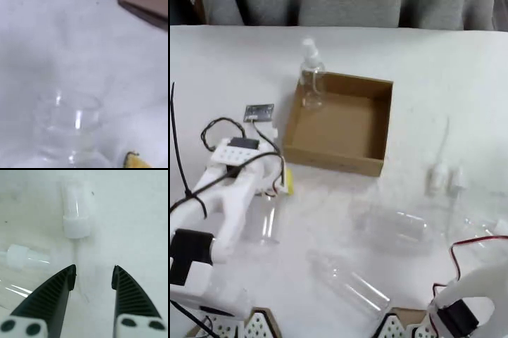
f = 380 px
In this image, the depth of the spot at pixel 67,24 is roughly 11.6 cm.
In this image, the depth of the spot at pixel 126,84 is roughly 12.4 cm.
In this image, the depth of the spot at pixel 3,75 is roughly 11.8 cm.
